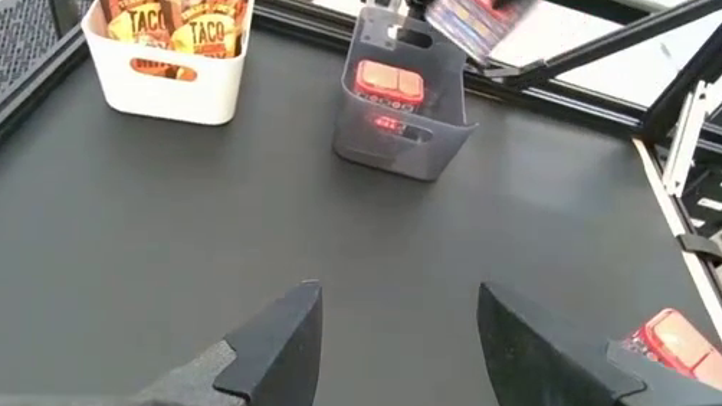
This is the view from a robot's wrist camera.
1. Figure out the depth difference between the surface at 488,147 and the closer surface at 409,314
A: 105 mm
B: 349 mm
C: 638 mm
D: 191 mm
D
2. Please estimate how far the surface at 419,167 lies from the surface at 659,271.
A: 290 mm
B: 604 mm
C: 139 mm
A
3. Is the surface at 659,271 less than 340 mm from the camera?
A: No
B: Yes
A
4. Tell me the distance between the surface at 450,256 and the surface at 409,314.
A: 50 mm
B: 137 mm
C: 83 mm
C
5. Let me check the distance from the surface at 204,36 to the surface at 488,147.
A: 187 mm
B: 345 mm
B
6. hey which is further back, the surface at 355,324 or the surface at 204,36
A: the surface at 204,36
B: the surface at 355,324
A
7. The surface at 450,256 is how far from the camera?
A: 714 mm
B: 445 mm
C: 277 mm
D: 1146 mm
B
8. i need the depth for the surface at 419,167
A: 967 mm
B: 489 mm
B
